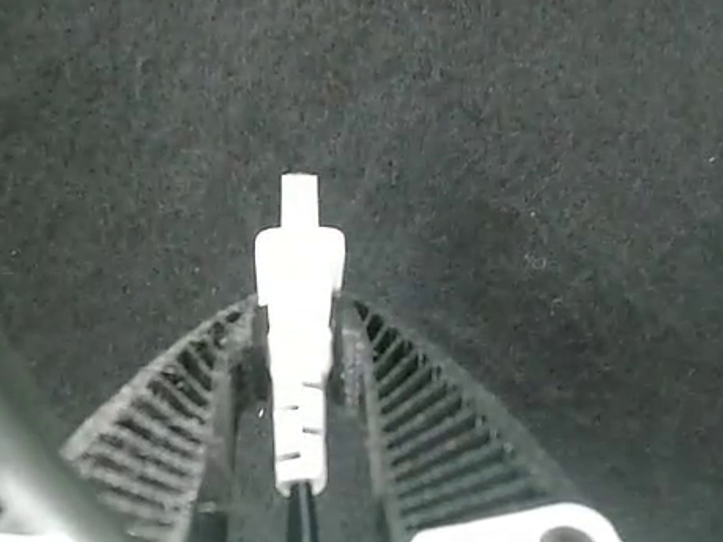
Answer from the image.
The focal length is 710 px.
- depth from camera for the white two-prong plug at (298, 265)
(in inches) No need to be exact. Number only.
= 5
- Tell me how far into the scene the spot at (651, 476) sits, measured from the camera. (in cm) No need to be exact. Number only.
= 19
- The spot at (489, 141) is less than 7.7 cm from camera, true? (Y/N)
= N
